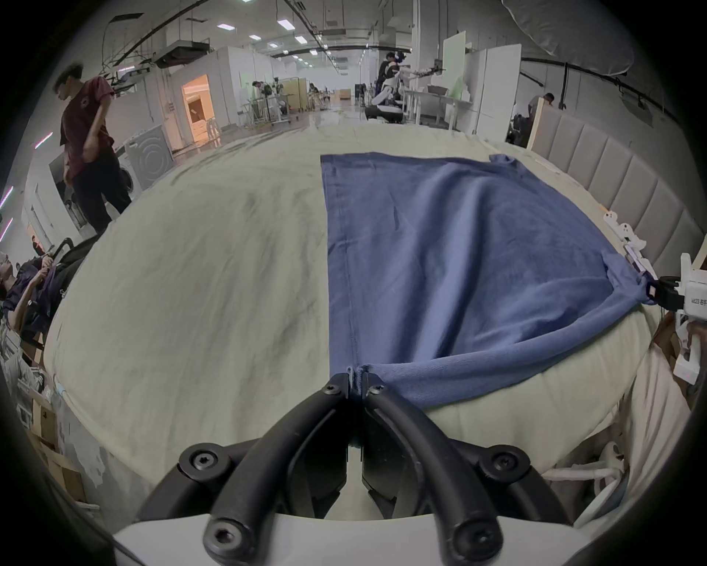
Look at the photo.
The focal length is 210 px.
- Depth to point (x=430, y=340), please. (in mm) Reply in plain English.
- The depth of point (x=430, y=340) is 147 millimeters.
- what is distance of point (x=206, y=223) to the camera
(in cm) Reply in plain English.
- The distance between the lens and point (x=206, y=223) is 27.1 centimeters.
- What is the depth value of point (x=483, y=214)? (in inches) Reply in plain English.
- The depth of point (x=483, y=214) is 10.3 inches.
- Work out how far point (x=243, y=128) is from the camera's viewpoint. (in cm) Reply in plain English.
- The depth of point (x=243, y=128) is 425.9 centimeters.
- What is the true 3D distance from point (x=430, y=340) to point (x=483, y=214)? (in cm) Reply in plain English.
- The actual distance between point (x=430, y=340) and point (x=483, y=214) is close to 22.8 centimeters.
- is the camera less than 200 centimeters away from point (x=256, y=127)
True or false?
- false
